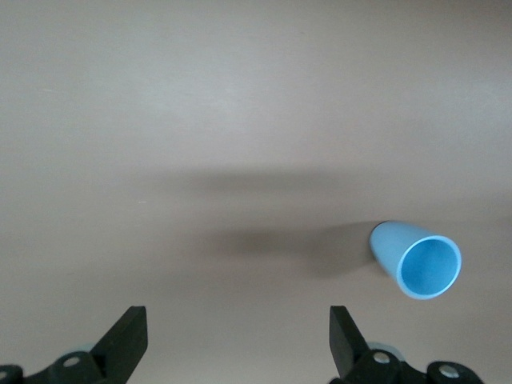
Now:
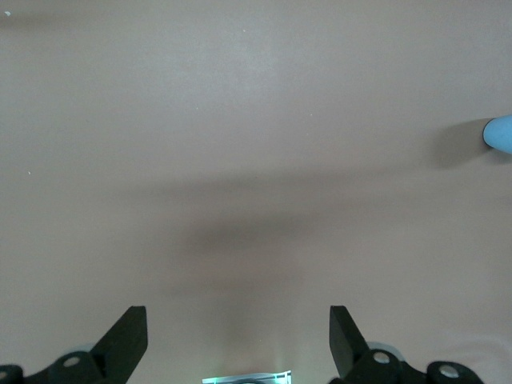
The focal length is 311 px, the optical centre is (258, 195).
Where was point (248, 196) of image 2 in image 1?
[66, 296]
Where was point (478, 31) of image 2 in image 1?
[359, 120]
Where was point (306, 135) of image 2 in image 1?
[141, 228]
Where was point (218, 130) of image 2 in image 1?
[23, 214]
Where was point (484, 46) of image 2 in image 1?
[368, 137]
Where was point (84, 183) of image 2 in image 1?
out of view
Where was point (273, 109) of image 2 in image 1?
[95, 193]
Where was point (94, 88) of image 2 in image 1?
out of view
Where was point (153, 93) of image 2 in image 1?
out of view
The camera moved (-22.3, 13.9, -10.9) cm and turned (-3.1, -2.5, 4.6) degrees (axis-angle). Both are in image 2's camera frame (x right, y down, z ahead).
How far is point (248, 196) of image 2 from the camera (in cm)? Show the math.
Match in image 1: (66, 296)
Lens distortion: small
Corrected for the turn = (66, 296) rotated by (3.1, 2.5, -4.6) degrees = (95, 289)
Shift in x = 95 − 248 = -153 px
Pixels from centre = 95 − 258 = -163 px
Depth = (focal length × move right − pixels from centre × move ahead) / shift = (311 × (-22.3) − (-163) × (-10.9)) / (-153) = (-6935.3 − 1776.7) / (-153) = -8712 / (-153) = 56.9 cm
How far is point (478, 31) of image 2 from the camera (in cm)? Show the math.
Match in image 1: (359, 120)
Lens distortion: small
Corrected for the turn = (359, 120) rotated by (3.1, 2.5, -4.6) degrees = (369, 92)
Shift in x = 369 − 478 = -109 px
Pixels from centre = 369 − 258 = 111 px
Depth = (focal length × move right − pixels from centre × move ahead) / shift = (311 × (-22.3) − 111 × (-10.9)) / (-109) = (-6935.3 − (-1209.9)) / (-109) = -5725.4 / (-109) = 52.5 cm
